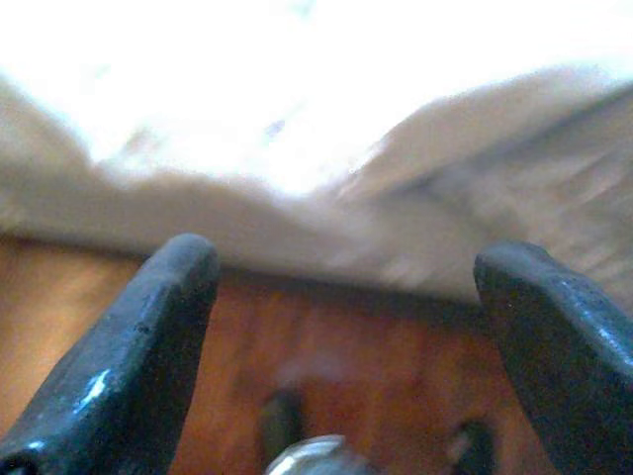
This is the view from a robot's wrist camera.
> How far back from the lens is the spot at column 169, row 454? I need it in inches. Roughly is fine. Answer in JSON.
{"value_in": 3}
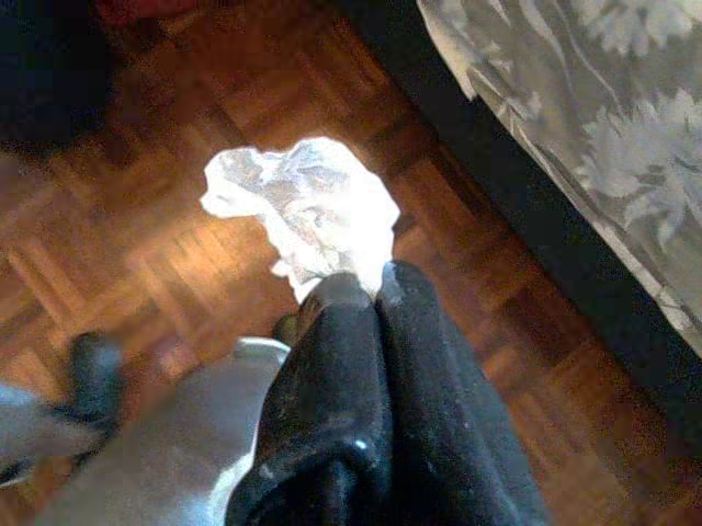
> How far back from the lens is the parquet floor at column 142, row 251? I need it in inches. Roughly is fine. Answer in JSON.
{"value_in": 24}
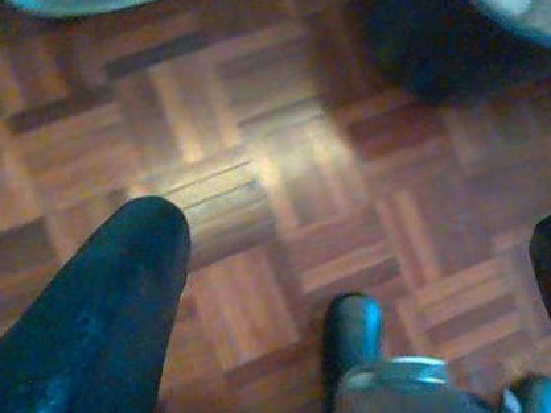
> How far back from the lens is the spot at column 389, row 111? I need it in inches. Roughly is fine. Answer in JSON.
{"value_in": 25}
